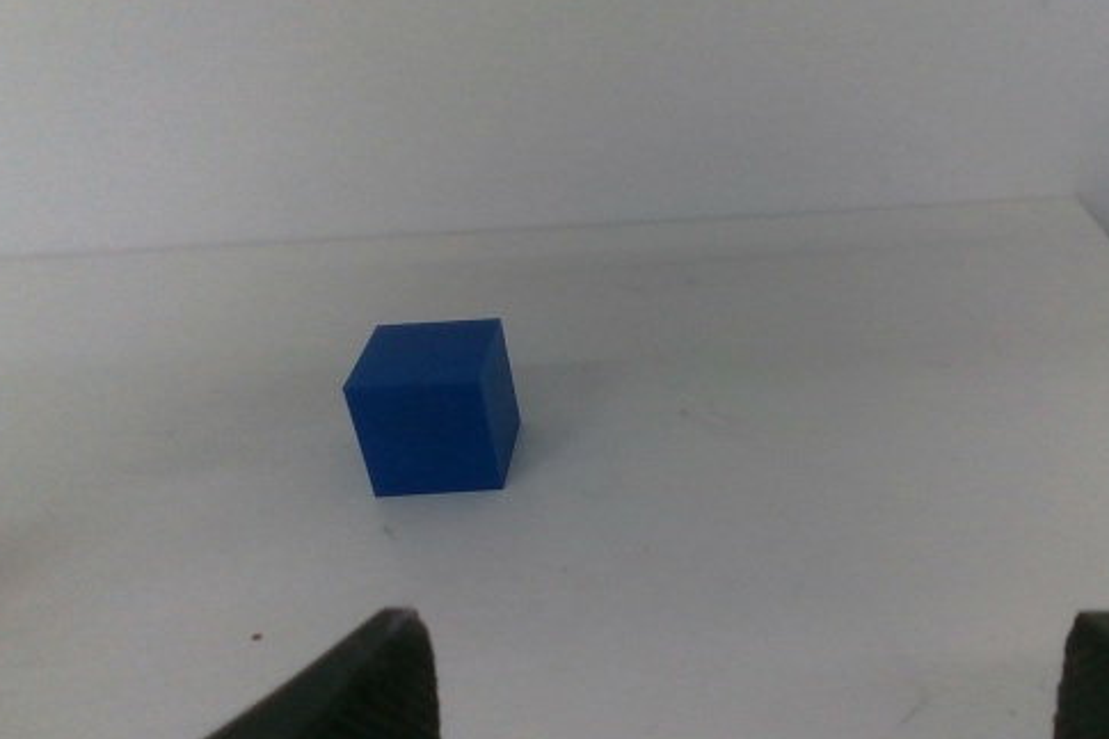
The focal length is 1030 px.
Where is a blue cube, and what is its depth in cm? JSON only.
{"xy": [428, 387], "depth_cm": 38.2}
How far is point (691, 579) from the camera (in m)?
0.357
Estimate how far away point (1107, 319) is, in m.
0.503
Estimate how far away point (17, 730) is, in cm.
31.2
